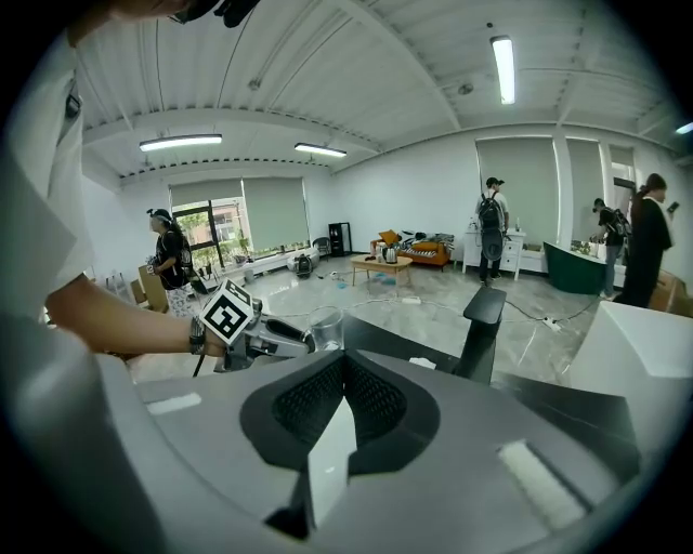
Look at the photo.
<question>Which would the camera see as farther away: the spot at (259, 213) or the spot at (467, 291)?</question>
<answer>spot at (259, 213)</answer>
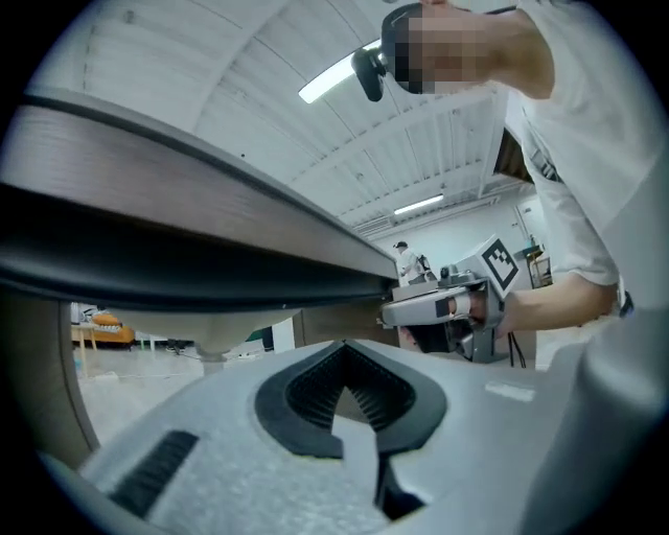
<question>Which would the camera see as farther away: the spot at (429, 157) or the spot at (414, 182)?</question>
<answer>spot at (414, 182)</answer>
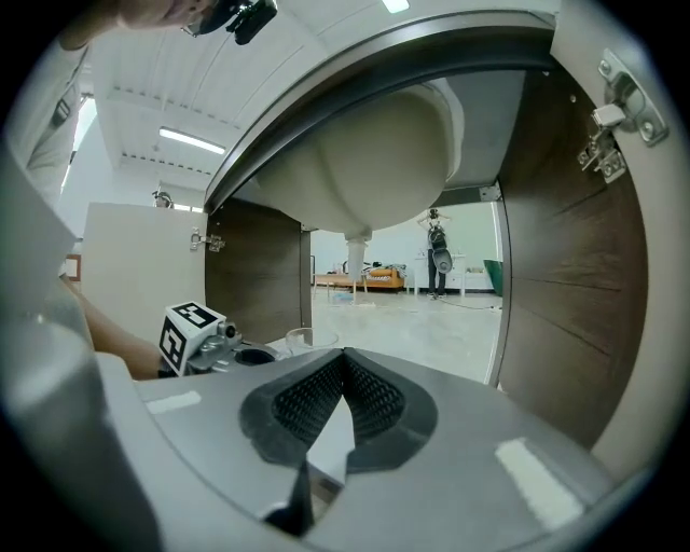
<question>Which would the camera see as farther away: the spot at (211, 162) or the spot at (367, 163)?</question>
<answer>spot at (211, 162)</answer>
